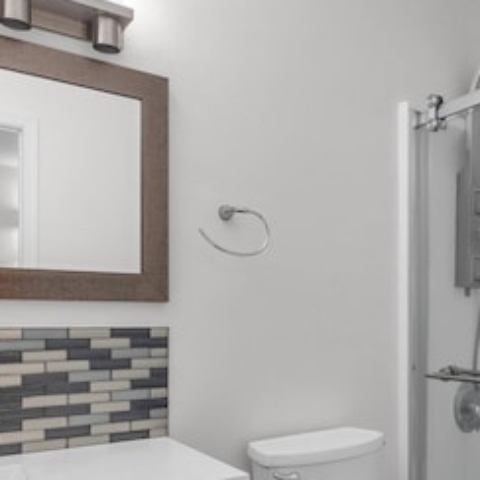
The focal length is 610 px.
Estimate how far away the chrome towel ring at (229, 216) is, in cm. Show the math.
Endpoints: (197, 231), (271, 231)
Actual size ≈ 22.5 cm
Apparent size = 271 - 197 = 74 px
Depth = focal length · actual size / apparent size = 610 · 22.5 / 74 = 185.5 cm
